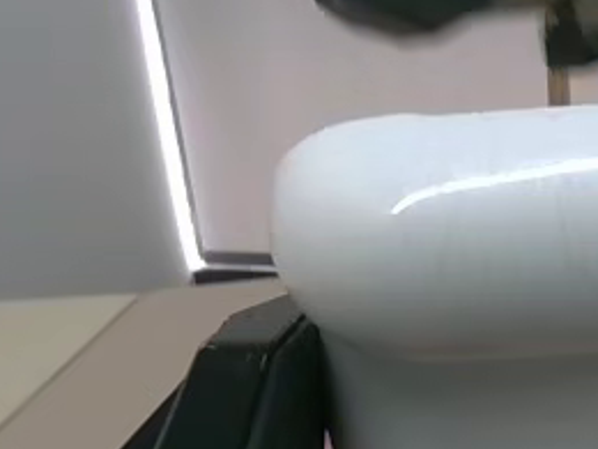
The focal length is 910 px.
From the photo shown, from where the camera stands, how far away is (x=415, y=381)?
0.085 m

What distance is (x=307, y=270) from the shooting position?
79mm

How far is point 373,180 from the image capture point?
0.250ft

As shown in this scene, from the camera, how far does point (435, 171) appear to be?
0.075m

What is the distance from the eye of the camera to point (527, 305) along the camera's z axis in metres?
0.073

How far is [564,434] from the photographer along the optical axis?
8.5 centimetres

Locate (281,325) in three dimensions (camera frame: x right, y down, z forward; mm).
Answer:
(-1, 10, 88)

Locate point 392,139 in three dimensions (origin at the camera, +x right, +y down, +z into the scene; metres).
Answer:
(0.008, -0.007, 0.079)

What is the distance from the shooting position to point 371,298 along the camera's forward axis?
0.076 metres

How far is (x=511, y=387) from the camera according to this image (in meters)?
0.084

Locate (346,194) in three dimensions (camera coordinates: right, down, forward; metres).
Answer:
(0.004, -0.002, 0.076)

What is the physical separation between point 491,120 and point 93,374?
567 millimetres

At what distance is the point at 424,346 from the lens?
7.8cm
